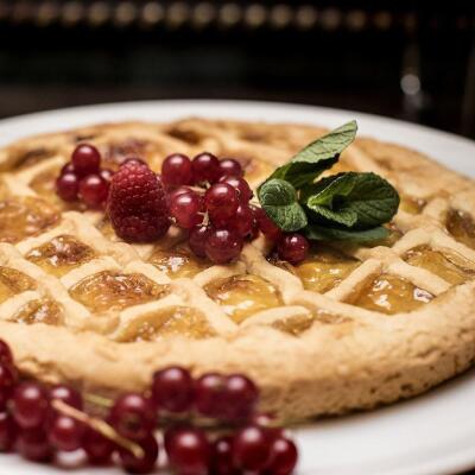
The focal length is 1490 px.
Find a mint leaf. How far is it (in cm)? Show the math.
Pixel: (353, 200)
Endpoints: (302, 197), (398, 202)
Apparent span = √((398 - 302)² + (202 - 197)²) = 96 px
Real span ≈ 2.7 cm
Distance from the camera = focal length × real span / apparent span = 1490 × 2.7 / 96 = 41.9 cm
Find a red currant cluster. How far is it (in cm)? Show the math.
Pixel: (221, 209)
Endpoints: (162, 164), (296, 263)
Apparent span = √((296 - 162)² + (263 - 164)²) = 167 px
Real span ≈ 4.6 cm
Distance from the camera = focal length × real span / apparent span = 1490 × 4.6 / 167 = 41.0 cm
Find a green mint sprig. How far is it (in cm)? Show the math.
Pixel: (328, 194)
Endpoints: (266, 179), (397, 210)
Apparent span = √((397 - 266)² + (210 - 179)²) = 135 px
Real span ≈ 3.8 cm
Distance from the camera = focal length × real span / apparent span = 1490 × 3.8 / 135 = 41.9 cm
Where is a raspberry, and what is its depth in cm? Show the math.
Pixel: (138, 204)
Endpoints: (128, 164), (146, 241)
Apparent span = √((146 - 128)² + (241 - 164)²) = 79 px
Real span ≈ 2.2 cm
Distance from the camera = focal length × real span / apparent span = 1490 × 2.2 / 79 = 41.5 cm
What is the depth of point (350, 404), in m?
0.370
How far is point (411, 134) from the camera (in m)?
0.525
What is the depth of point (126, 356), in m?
0.367
